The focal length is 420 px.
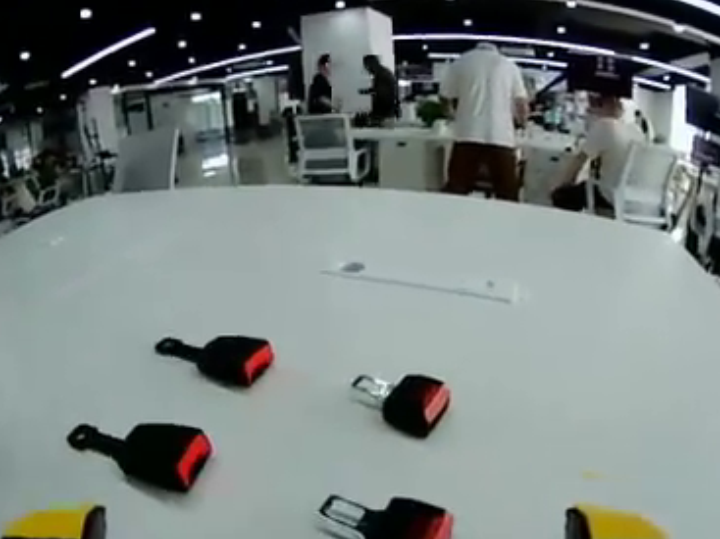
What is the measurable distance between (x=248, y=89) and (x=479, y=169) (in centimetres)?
469.9

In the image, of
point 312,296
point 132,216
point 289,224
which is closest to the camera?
point 312,296

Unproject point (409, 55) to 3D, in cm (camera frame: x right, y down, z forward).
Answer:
(85.4, -348.6, 607.3)

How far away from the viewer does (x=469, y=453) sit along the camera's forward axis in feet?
0.98

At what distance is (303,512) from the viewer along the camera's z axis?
0.25 meters

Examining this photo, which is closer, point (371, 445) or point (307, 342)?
point (371, 445)

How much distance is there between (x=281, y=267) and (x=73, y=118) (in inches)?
271.11

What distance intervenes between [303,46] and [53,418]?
6025mm

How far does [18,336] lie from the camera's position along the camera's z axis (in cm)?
49.4

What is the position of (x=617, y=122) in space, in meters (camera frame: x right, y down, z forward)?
(1.606, -0.971, 2.117)

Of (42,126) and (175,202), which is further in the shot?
(42,126)

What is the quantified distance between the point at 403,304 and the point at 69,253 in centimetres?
87.2

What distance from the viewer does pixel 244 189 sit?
1.36 meters

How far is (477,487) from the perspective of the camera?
267 mm

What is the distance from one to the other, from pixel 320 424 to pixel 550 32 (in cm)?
663.0

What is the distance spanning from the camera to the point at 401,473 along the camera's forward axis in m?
0.28

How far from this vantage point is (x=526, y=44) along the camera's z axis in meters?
5.20

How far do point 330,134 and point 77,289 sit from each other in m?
2.76

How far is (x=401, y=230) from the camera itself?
0.83 metres

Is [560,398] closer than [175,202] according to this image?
Yes

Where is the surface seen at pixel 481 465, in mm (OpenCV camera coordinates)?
(98, 148, 286)

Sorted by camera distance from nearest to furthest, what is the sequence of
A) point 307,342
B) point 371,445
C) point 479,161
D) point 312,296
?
point 371,445
point 307,342
point 312,296
point 479,161

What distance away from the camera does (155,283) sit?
0.65m
